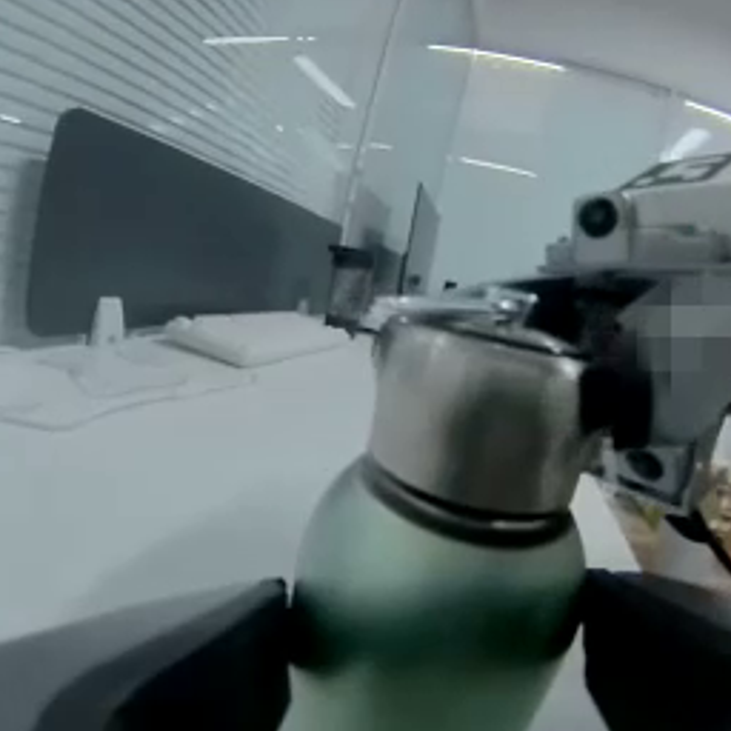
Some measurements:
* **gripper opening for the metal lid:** 0.034m
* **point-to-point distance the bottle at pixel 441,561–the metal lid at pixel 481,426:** 0.023m
